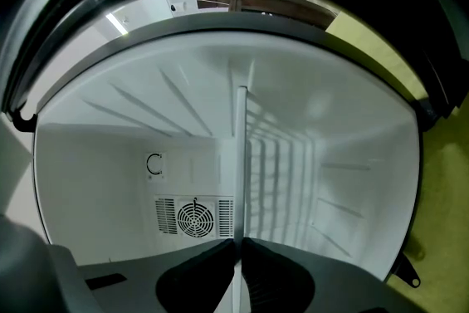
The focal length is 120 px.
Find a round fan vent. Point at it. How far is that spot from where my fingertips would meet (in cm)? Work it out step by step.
Where the fingertips would meet: at (232, 234), depth ≈ 10.7 cm
Round fan vent: at (194, 216), depth ≈ 25.2 cm
Forward = object depth − fingertip depth = 25.2 − 10.7 = 14.5 cm
Right of the fingertips ≈ -9.0 cm
Down from the fingertips ≈ 3.5 cm
Distance = √(forward² + right² + down²) = √(14.5² + (-9.0)² + 3.5²) = 17.4 cm
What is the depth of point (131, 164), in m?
0.209
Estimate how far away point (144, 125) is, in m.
0.137
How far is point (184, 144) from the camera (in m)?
0.240
